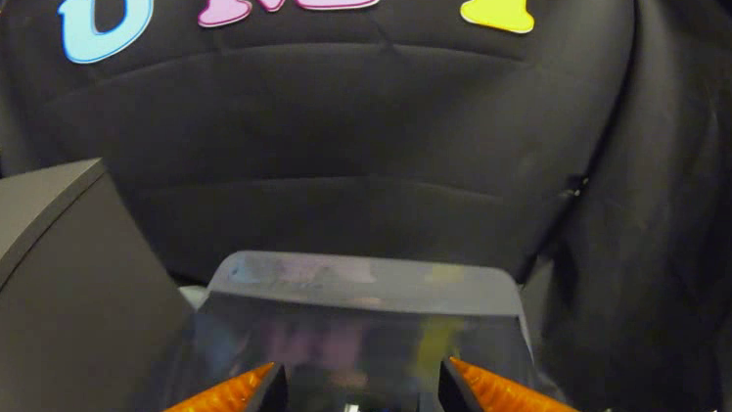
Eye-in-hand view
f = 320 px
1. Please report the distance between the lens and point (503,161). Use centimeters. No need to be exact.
67 cm
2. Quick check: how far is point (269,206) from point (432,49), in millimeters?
542 mm
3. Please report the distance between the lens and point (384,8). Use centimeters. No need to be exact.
47 cm
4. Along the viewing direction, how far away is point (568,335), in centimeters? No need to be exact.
72 cm
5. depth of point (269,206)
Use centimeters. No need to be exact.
76 cm
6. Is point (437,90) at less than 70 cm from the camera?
Yes
